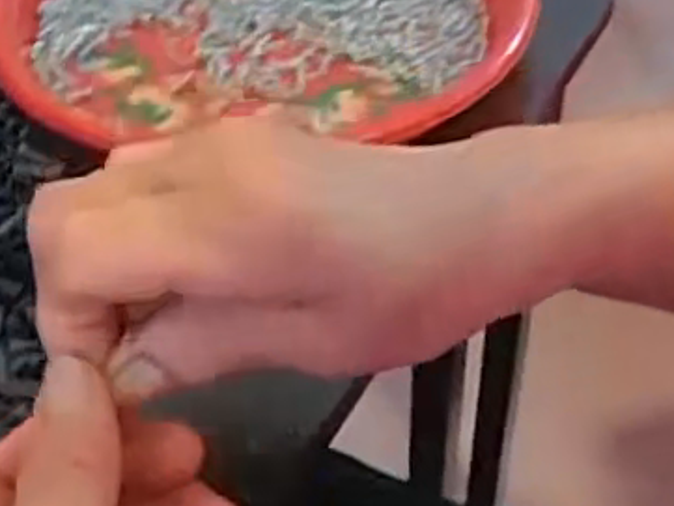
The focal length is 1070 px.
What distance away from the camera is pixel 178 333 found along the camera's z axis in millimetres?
269

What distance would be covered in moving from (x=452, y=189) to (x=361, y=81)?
7.61 inches

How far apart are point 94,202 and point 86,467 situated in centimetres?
6.3

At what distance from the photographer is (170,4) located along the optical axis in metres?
0.496

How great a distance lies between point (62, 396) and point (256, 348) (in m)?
0.047

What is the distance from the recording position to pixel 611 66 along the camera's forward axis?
1.421 m

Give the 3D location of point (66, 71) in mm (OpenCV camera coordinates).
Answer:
(-119, -80, 460)

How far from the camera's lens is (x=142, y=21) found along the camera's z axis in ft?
1.606

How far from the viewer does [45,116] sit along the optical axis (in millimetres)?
424

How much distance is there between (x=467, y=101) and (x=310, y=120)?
6.6 cm

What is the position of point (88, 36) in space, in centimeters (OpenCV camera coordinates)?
(-11.4, -9.9, 47.7)

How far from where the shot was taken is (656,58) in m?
1.513

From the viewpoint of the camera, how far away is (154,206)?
251 millimetres

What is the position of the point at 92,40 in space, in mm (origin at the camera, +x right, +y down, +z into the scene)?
(-112, -97, 476)

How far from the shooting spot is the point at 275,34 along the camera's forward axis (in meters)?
0.479

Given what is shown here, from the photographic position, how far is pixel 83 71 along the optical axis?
0.462 meters
